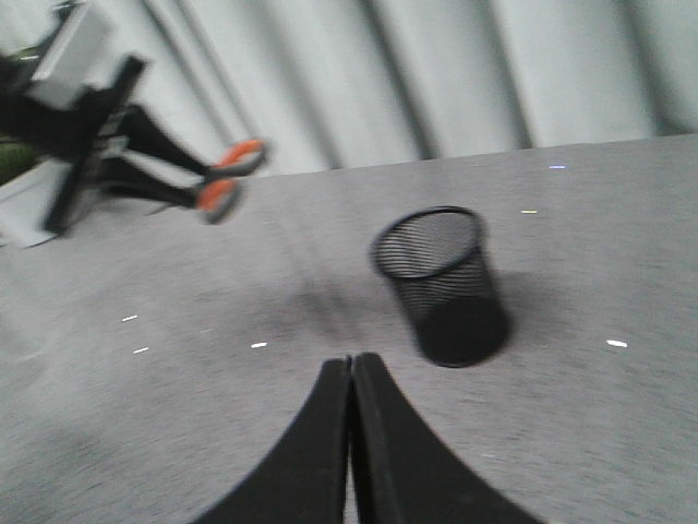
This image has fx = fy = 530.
Is the bucket's width under 30 mm?

no

Figure out the length of the bucket.

124 mm, roughly.

How far off is the bucket from whoever took this picture?

I'd say 366 mm.

